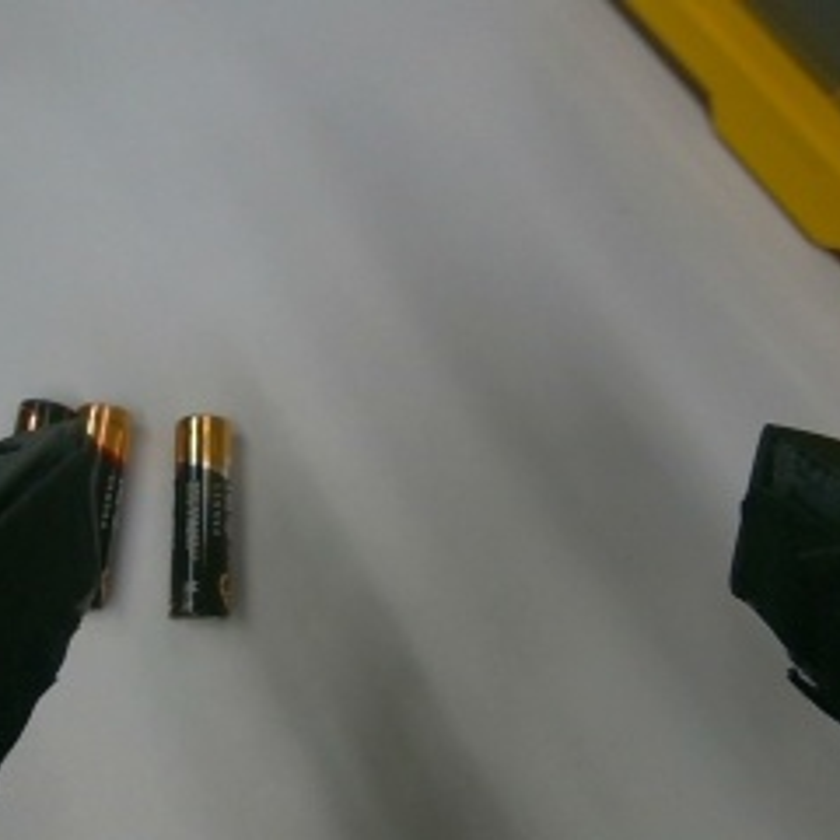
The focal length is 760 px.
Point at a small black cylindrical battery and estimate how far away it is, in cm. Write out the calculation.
Location: (201, 432)
Edge pixels: (202, 414), (202, 614)
Span in pixels = 614 - 414 = 200 px
True span ≈ 4.8 cm
Distance from the camera = focal length * true span / span in pixels = 760 * 4.8 / 200 = 18.2 cm
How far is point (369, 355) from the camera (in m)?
0.211
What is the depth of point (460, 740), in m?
0.180
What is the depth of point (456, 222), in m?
0.227
